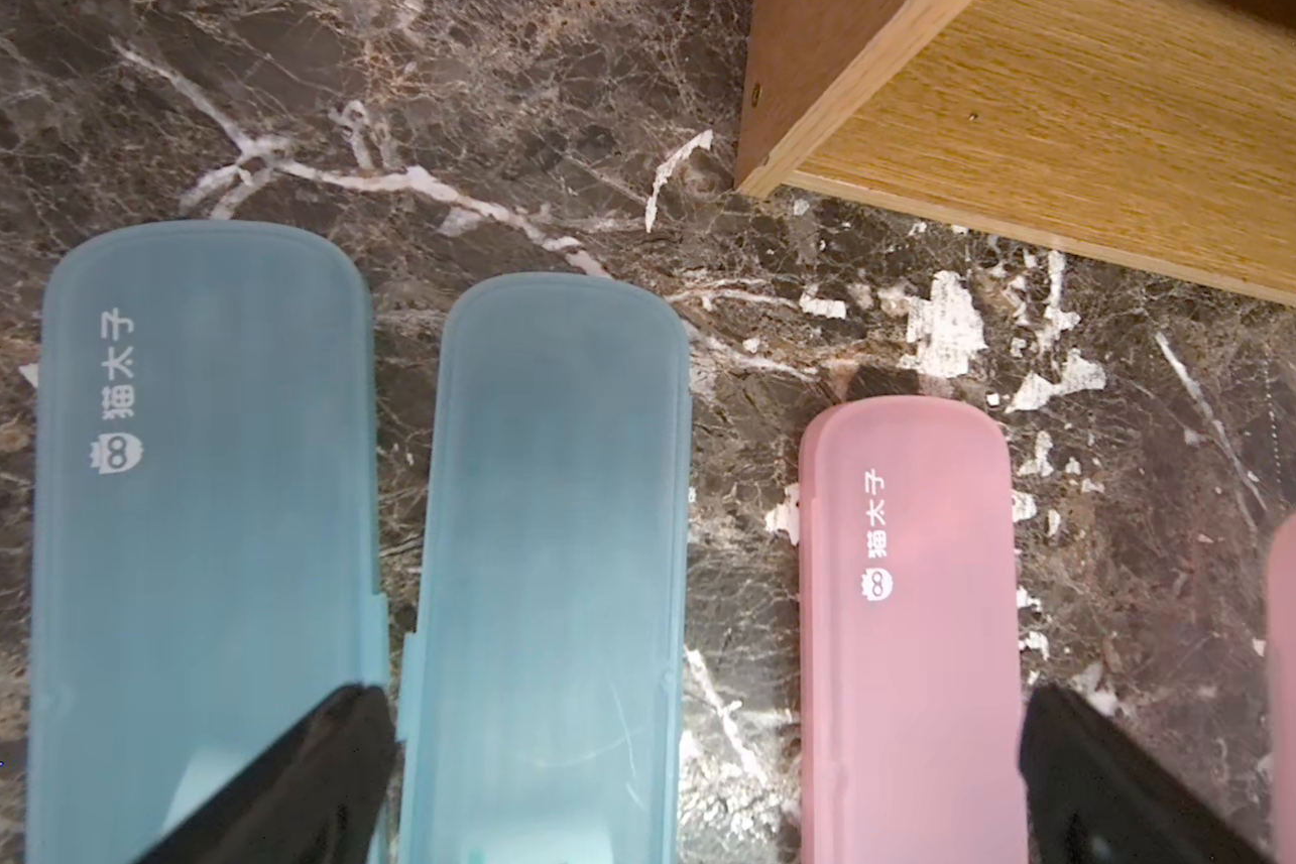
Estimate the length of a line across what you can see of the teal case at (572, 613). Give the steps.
True size: about 7.4 cm
Opposite edges: (419, 608), (682, 617)
Apparent size = sqrt((682 - 419)^2 + (617 - 608)^2) = 263 px
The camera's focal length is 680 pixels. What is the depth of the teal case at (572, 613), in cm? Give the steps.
Distance from the camera = focal length * true size / apparent size = 680 * 7.4 / 263 = 19.1 cm
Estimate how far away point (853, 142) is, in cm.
23.2
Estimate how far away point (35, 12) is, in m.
0.19
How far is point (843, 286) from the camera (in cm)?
25.0
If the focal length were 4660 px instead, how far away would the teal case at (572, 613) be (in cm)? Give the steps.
Distance from the camera = focal length * true size / apparent size = 4660 * 7.4 / 263 = 131.1 cm
